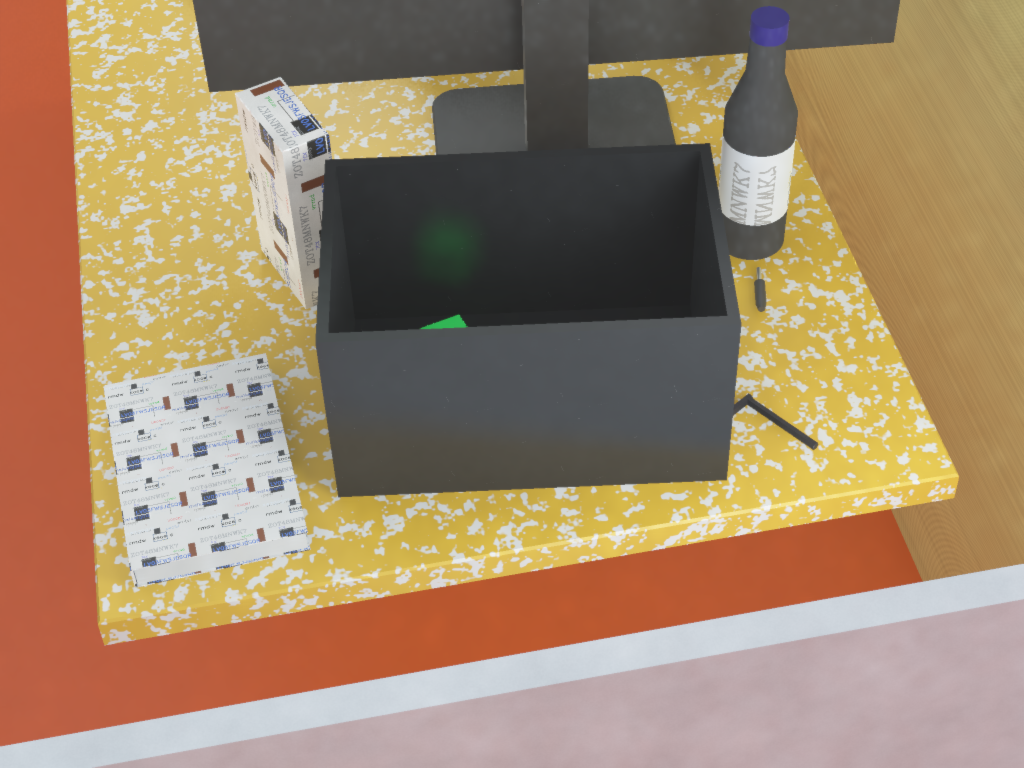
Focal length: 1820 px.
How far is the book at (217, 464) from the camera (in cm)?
138.1
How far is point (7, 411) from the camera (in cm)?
234.8
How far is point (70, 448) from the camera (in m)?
2.30
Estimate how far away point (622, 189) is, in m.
1.44
